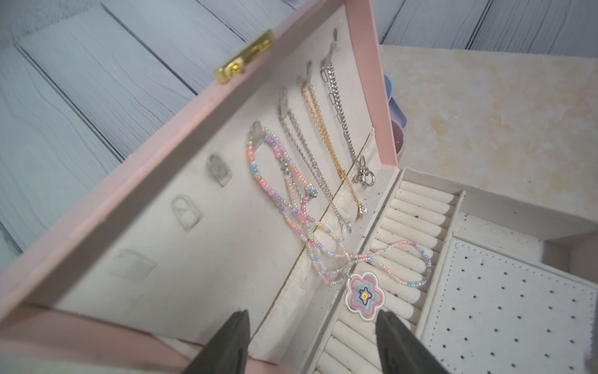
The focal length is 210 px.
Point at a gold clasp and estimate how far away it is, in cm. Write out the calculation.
Pixel: (260, 44)
Endpoints: (216, 79), (273, 35)
Size in the image = sqrt((273 - 216)**2 + (79 - 35)**2) = 72 px
Real size ~ 3.0 cm
Depth = focal length * real size / size in the image = 210 * 3.0 / 72 = 8.8 cm
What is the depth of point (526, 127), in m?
0.332
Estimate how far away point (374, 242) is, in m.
0.230
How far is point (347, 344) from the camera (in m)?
0.175
